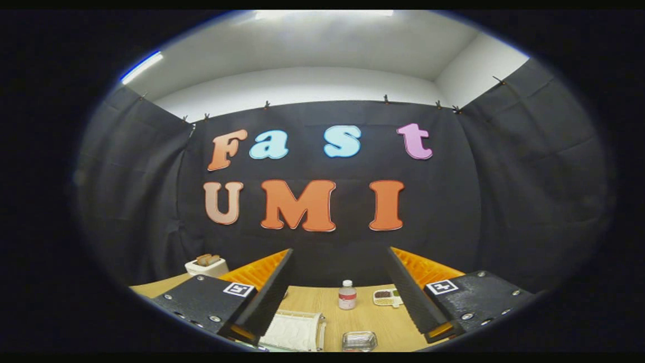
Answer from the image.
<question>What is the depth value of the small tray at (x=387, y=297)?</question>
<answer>I'd say 57.3 centimetres.</answer>
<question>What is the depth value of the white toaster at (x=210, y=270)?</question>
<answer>I'd say 53.3 centimetres.</answer>
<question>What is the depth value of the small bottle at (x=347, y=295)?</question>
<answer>I'd say 52.4 centimetres.</answer>
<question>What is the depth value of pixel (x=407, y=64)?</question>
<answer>I'd say 149.6 centimetres.</answer>
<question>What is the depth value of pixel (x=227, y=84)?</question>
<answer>I'd say 150.4 centimetres.</answer>
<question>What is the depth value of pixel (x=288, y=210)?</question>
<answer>I'd say 79.2 centimetres.</answer>
